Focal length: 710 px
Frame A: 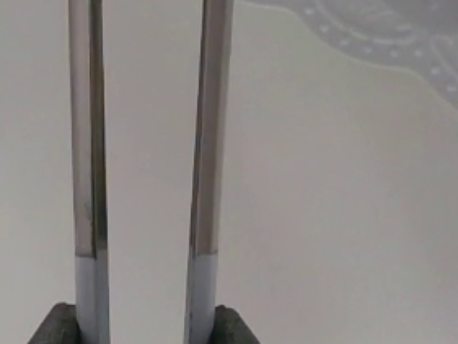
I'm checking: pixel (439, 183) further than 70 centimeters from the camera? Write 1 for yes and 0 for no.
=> 0
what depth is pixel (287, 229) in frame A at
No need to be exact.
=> Approximately 32 centimeters
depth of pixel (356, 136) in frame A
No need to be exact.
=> Approximately 31 centimeters
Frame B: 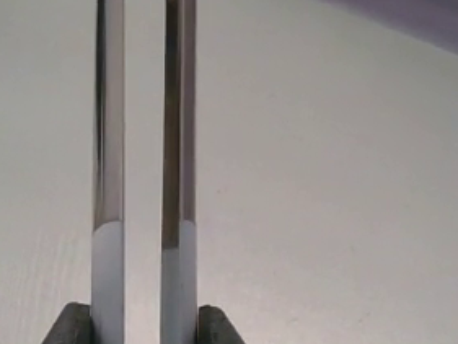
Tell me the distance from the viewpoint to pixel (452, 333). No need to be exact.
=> Approximately 22 centimeters
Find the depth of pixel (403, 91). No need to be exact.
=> Approximately 21 centimeters
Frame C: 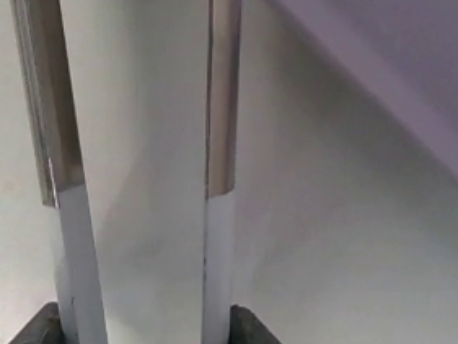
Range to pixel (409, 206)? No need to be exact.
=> Approximately 16 centimeters
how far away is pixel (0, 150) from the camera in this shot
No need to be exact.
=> Approximately 15 centimeters
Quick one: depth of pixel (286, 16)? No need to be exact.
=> Approximately 15 centimeters
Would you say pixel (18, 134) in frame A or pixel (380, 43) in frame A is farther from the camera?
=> Pixel (18, 134) in frame A
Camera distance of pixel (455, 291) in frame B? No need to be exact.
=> Approximately 22 centimeters
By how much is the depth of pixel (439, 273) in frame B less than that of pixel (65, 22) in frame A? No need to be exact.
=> 12 centimeters
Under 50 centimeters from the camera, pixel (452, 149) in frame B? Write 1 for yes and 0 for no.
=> 1
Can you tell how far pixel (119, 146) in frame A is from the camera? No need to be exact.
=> Approximately 34 centimeters
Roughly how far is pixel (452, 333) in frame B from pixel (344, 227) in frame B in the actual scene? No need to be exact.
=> Approximately 5 centimeters
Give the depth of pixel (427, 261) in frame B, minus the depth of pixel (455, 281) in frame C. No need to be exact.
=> 6 centimeters
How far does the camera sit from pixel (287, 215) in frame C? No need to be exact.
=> Approximately 16 centimeters
